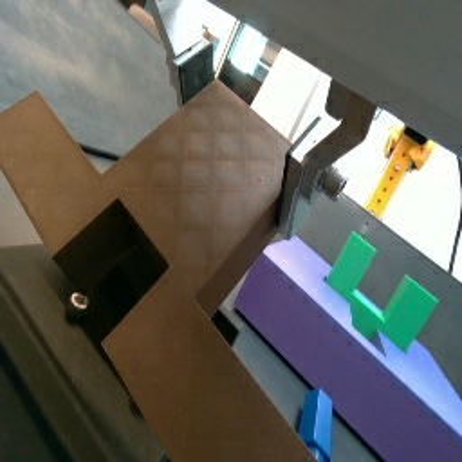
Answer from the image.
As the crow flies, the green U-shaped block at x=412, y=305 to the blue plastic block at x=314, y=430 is 20.0 cm.
